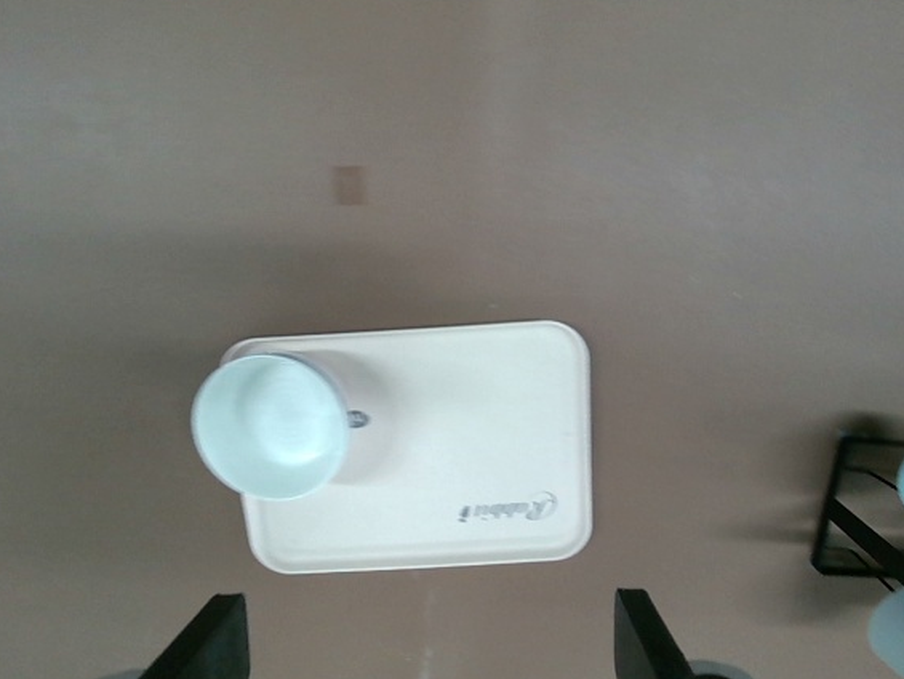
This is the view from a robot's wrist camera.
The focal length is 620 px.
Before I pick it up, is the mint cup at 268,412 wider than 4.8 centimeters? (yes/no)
yes

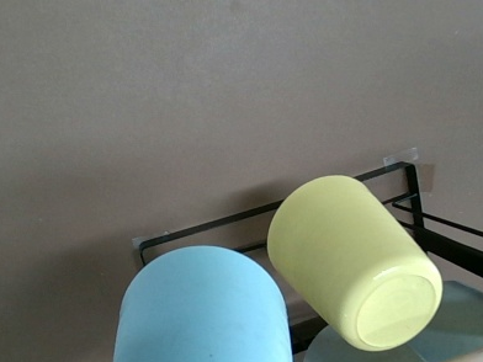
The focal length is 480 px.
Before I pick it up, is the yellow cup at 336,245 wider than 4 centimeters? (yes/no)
yes

